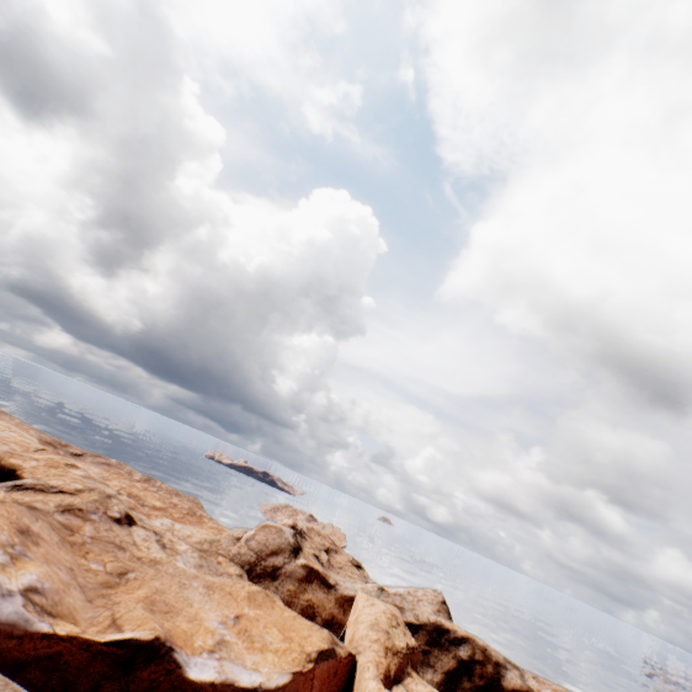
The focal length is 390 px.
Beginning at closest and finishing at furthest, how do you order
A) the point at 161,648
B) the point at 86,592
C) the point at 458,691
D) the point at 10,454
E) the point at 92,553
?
the point at 161,648 < the point at 86,592 < the point at 92,553 < the point at 10,454 < the point at 458,691

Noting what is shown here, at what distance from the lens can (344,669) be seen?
25874 millimetres

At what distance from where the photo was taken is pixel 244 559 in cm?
4150

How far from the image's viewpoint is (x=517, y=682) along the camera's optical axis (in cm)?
3546

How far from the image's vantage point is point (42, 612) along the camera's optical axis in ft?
50.8

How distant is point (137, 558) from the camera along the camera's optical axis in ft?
86.9

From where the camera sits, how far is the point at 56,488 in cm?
2647

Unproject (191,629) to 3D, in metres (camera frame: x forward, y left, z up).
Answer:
(21.25, 8.32, -15.29)

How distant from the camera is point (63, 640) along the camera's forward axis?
15036 mm

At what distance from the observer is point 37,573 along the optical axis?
16.9 m

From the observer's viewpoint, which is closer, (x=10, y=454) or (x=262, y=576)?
(x=10, y=454)

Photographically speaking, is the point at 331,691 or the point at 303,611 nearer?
the point at 331,691

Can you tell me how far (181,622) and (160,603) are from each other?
1787 mm

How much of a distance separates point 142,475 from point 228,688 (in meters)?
41.4

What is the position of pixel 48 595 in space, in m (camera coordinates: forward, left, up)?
(16.45, 12.43, -10.44)

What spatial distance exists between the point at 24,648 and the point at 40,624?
740 mm

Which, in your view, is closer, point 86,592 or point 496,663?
point 86,592

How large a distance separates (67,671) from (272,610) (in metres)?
14.1

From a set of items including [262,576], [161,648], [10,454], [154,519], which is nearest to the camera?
[161,648]

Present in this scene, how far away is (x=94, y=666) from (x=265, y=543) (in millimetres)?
28017

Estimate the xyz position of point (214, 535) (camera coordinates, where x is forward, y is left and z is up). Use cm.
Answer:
(4696, 1565, -2257)

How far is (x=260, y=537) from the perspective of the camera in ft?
143

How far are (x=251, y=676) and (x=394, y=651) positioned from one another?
565 inches
